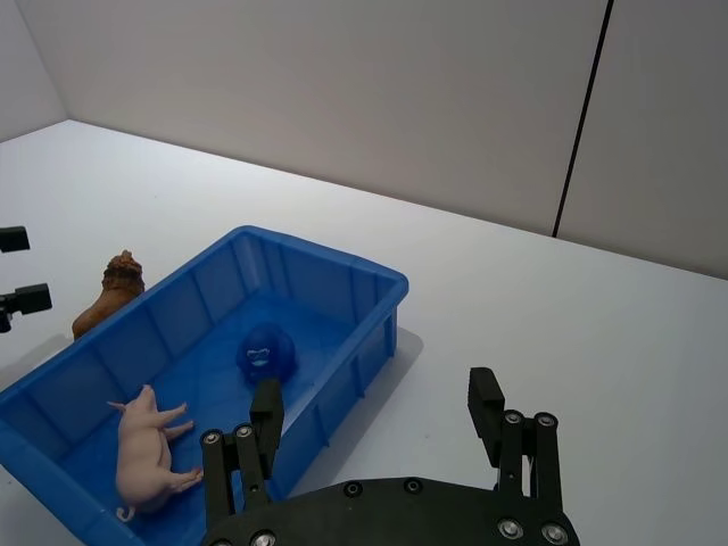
- farther of the spot at pixel (x=107, y=96) and the spot at pixel (x=551, y=58): the spot at pixel (x=107, y=96)
- Euclidean the spot at pixel (x=411, y=494)–the spot at pixel (x=698, y=237): 45cm
- less depth (the spot at pixel (x=698, y=237) vs the spot at pixel (x=43, y=513)): the spot at pixel (x=43, y=513)
- true distance the spot at pixel (x=107, y=96) to the spot at pixel (x=43, y=513): 71cm
- more distant: the spot at pixel (x=207, y=336) or the spot at pixel (x=411, y=494): the spot at pixel (x=207, y=336)
- camera depth of the spot at pixel (x=529, y=309): 41cm
- the spot at pixel (x=207, y=336) to the spot at pixel (x=551, y=58) dist: 40cm
